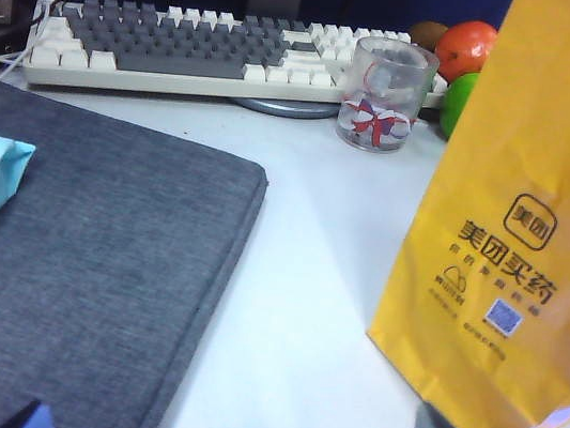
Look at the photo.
the surface at (563, 103) depth value: 172 millimeters.
pixel of the keyboard: (183, 46)
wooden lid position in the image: Not visible.
farthest of the surface at (236, 140) and the grey mat at (86, 288): The surface at (236, 140).
the surface at (139, 411) distance from viewpoint: 199 millimeters.
